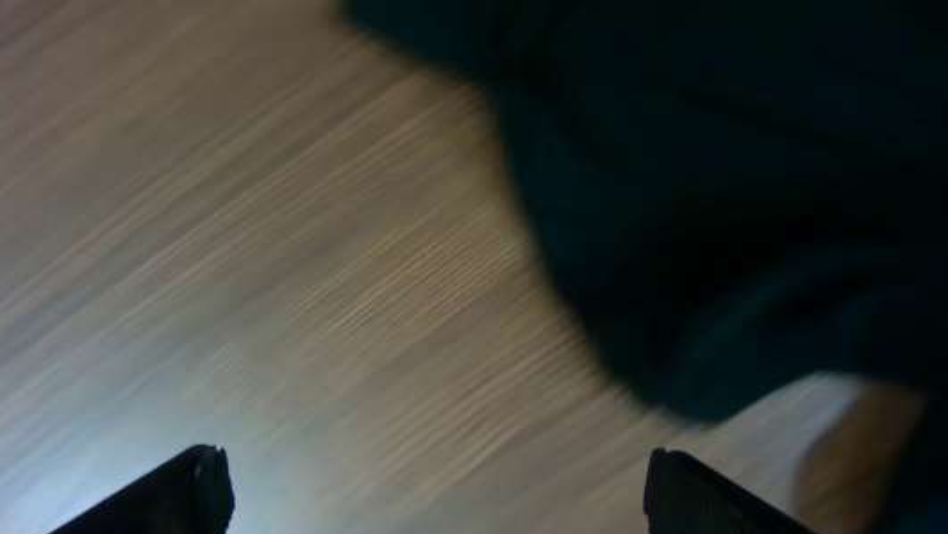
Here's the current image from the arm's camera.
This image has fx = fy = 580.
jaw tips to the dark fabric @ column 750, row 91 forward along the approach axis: 15cm.
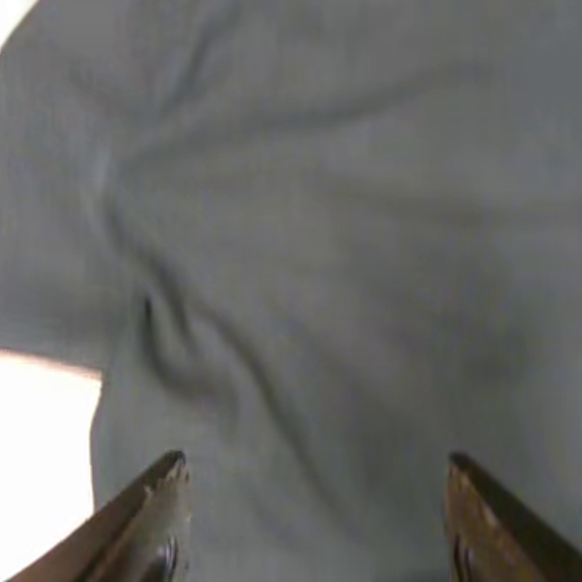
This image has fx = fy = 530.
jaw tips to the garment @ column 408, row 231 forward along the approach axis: 17cm.
